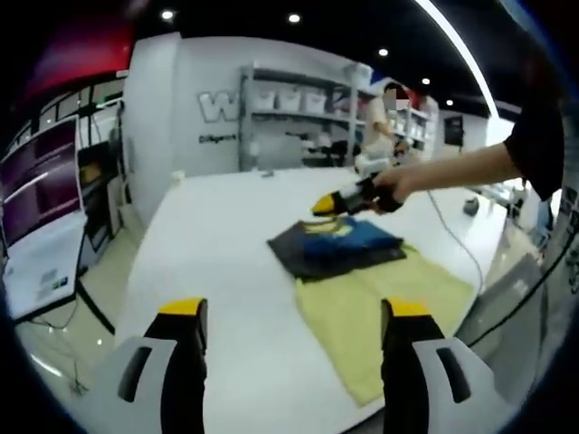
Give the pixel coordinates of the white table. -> (209, 235)
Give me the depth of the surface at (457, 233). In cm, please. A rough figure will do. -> Approximately 53 centimetres.
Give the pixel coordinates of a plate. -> No plate in view.
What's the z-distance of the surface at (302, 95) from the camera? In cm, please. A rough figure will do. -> Approximately 214 centimetres.
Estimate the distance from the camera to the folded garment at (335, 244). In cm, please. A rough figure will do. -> Approximately 45 centimetres.
